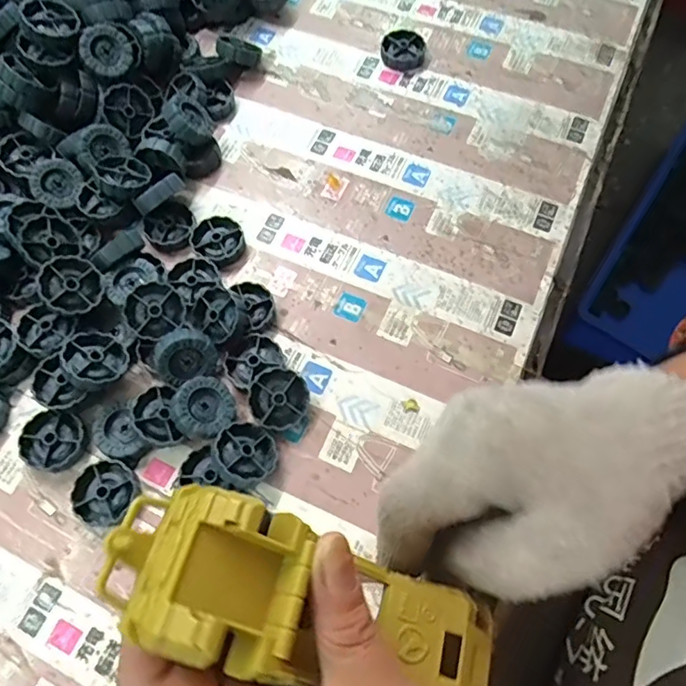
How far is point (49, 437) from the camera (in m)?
0.349
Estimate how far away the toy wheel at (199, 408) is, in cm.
35.7
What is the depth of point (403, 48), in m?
0.480
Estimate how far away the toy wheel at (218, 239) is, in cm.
42.0
